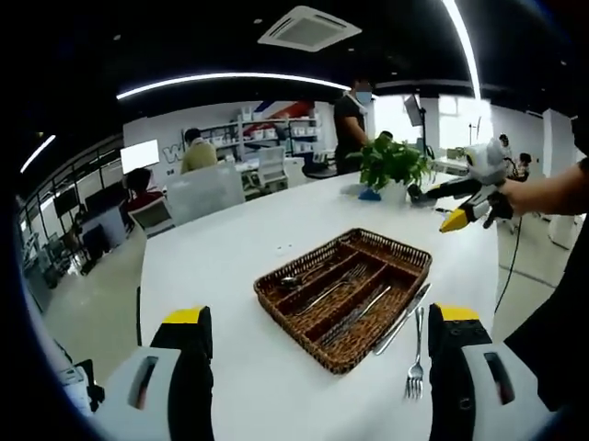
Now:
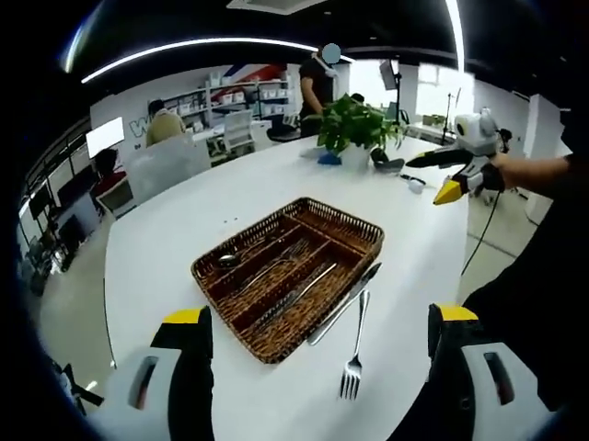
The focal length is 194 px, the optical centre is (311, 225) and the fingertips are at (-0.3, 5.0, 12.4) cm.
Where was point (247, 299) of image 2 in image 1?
[311, 316]
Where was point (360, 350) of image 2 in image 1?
[421, 357]
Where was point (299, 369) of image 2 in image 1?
[367, 376]
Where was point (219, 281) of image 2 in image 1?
[286, 299]
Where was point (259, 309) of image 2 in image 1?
[329, 324]
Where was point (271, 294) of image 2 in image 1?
[338, 311]
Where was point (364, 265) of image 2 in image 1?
[418, 285]
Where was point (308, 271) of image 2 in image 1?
[368, 292]
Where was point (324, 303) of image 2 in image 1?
[386, 318]
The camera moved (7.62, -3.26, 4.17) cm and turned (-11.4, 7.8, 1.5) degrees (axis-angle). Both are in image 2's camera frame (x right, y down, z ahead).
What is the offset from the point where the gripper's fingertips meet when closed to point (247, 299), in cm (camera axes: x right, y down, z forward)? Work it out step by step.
Match in image 1: (311, 316)
Lens distortion: too large to triangulate
Depth by eye ≈ 33.2 cm
Right of the camera ≈ -12.1 cm
Down from the camera ≈ 13.8 cm
From the fingertips = (right, down, depth) - fingertips = (-12.1, 13.8, 33.2) - (-0.3, 5.0, 12.4) = (-11.8, 8.8, 20.8) cm
Would closing now pinch that exact spot? no
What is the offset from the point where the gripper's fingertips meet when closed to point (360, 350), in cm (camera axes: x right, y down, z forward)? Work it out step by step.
Match in image 1: (421, 357)
Lens distortion: too large to triangulate
Depth by eye ≈ 25.1 cm
Right of the camera ≈ 7.6 cm
Down from the camera ≈ 19.6 cm
From the fingertips = (right, down, depth) - fingertips = (7.6, 19.6, 25.1) - (-0.3, 5.0, 12.4) = (7.9, 14.6, 12.7) cm
Would closing now pinch that exact spot? no
